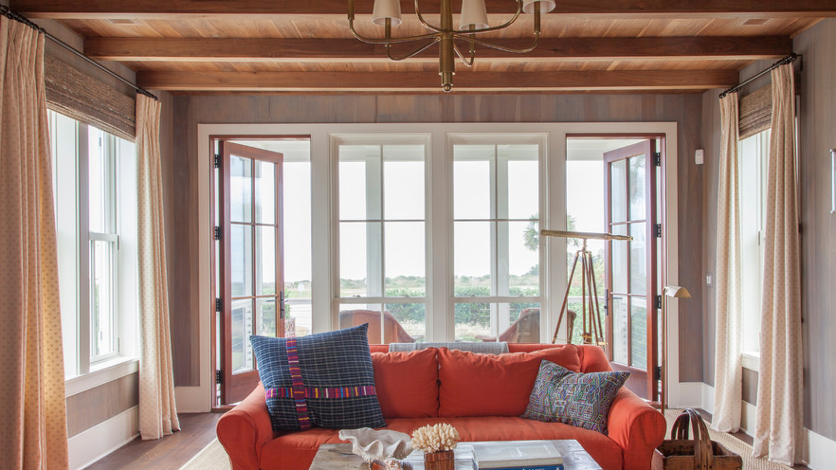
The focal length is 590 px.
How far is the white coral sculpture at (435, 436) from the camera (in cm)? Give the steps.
Edge pixels: (411, 441), (459, 435)
Real span ≈ 17.1 cm
Apparent span = √((459 - 411)² + (441 - 435)²) = 48 px
Distance from the camera = focal length × real span / apparent span = 590 × 17.1 / 48 = 210.2 cm
